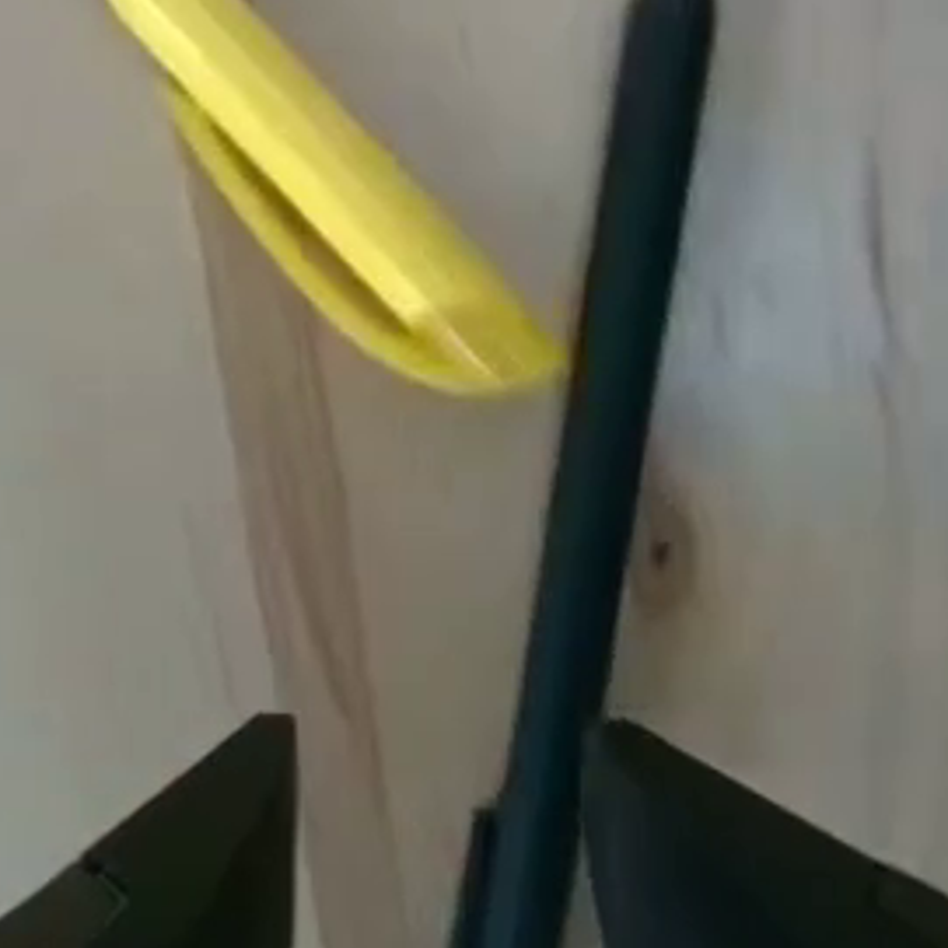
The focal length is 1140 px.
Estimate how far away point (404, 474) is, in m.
0.14
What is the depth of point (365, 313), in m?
0.13
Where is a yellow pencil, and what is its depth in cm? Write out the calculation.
Pixel: (313, 166)
Opposite edges: (236, 215), (349, 110)
Span in the image = sqrt((349 - 236)^2 + (215 - 110)^2) = 154 px
Actual span ≈ 1.7 cm
Distance = focal length * actual span / span in the image = 1140 * 1.7 / 154 = 12.6 cm
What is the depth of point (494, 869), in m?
0.14
